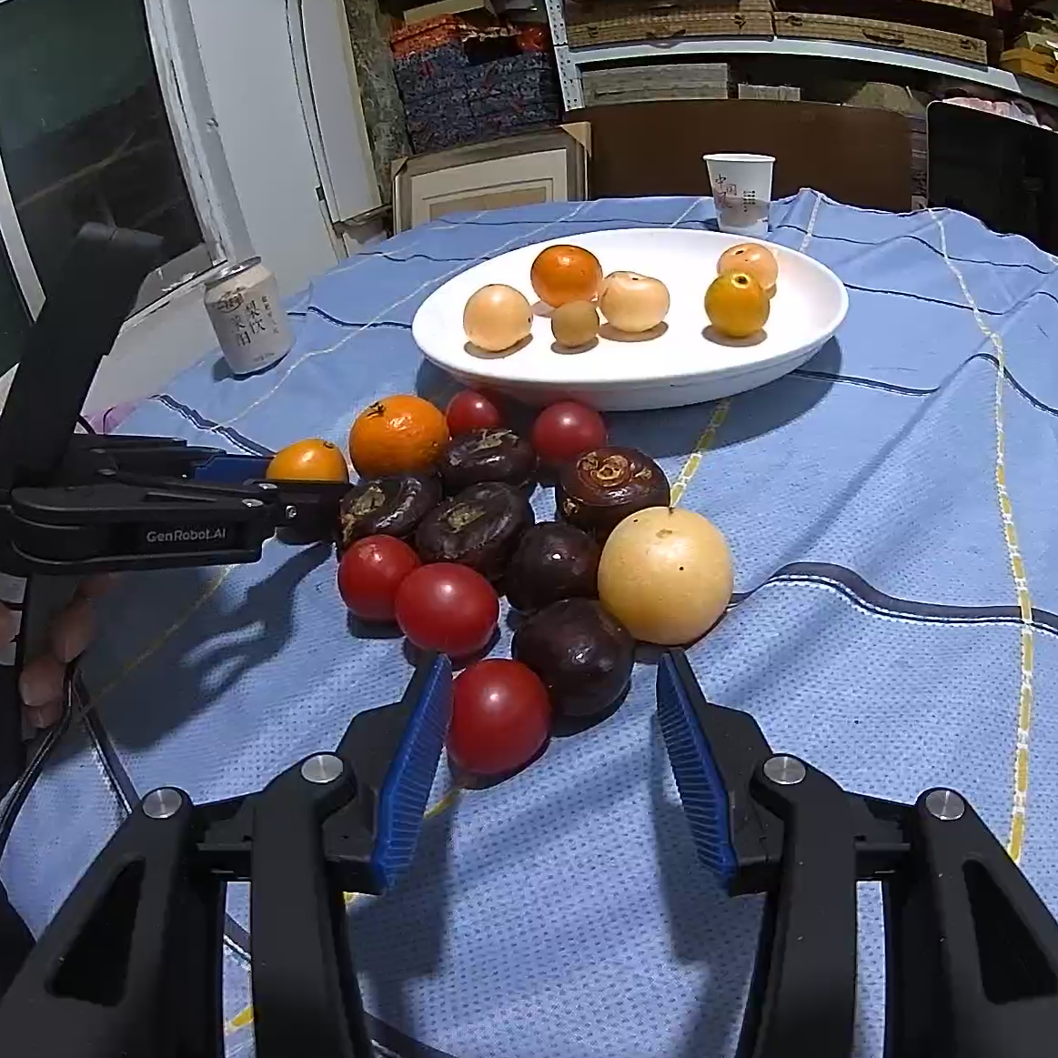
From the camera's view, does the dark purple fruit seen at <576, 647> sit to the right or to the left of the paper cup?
Left
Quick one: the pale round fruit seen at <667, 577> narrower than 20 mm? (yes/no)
No
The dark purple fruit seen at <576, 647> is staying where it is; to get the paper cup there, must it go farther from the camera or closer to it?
Closer
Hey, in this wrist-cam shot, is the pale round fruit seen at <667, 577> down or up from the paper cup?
Down
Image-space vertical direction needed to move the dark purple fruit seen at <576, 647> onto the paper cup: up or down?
Up
